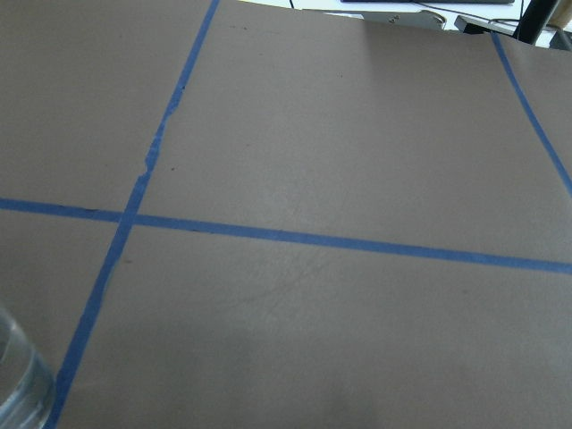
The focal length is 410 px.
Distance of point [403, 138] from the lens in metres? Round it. 0.43 meters.
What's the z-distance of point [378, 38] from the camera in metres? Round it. 0.56 meters.
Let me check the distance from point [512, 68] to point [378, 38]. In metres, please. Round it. 0.18 meters.
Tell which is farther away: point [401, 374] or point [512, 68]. Point [512, 68].
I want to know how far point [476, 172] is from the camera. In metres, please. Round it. 0.41 meters.
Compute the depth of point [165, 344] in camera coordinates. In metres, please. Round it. 0.26 meters.
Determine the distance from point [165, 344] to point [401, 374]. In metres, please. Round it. 0.15 meters.
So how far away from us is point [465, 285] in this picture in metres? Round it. 0.32 meters.
